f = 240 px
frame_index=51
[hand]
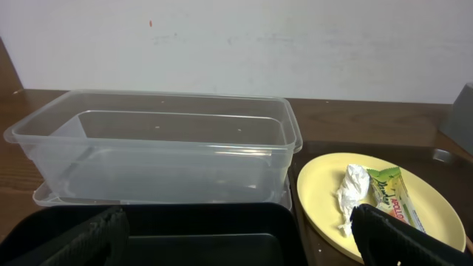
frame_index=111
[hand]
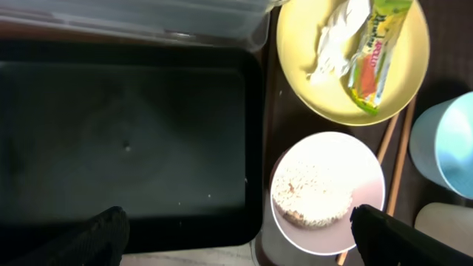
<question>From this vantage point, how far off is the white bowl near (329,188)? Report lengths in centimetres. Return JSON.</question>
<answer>{"answer_cm": 27.8}</answer>
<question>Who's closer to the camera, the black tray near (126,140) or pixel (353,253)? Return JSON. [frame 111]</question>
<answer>{"answer": "black tray near (126,140)"}</answer>
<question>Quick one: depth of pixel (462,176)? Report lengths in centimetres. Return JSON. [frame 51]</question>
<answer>{"answer_cm": 36.9}</answer>
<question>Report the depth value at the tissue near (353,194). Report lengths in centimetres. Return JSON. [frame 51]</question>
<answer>{"answer_cm": 30.1}</answer>
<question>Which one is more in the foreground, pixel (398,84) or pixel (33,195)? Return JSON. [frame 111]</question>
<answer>{"answer": "pixel (33,195)"}</answer>
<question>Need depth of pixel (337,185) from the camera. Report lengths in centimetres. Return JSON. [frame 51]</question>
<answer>{"answer_cm": 33.8}</answer>
